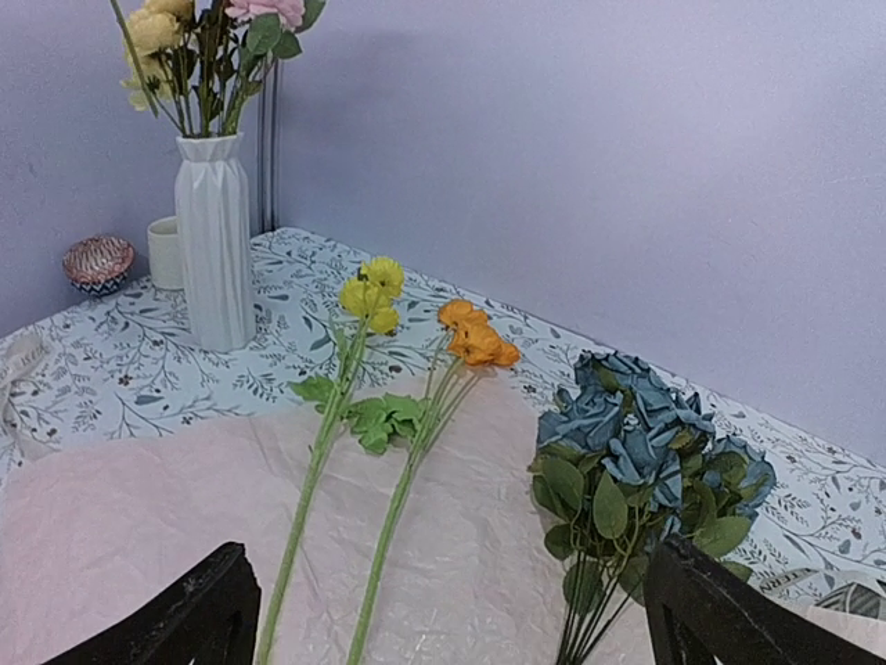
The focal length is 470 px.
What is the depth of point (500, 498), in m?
0.375
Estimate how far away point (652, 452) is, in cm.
31.0
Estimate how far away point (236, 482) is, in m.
0.347
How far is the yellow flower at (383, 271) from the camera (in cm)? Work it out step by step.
Real size ≈ 4.7 cm
Opposite edges: (371, 261), (402, 288)
Size in the image = √((402 − 371)² + (288 − 261)²) = 41 px
Distance from the camera = focal length × real size / size in the image = 470 × 4.7 / 41 = 53.9 cm
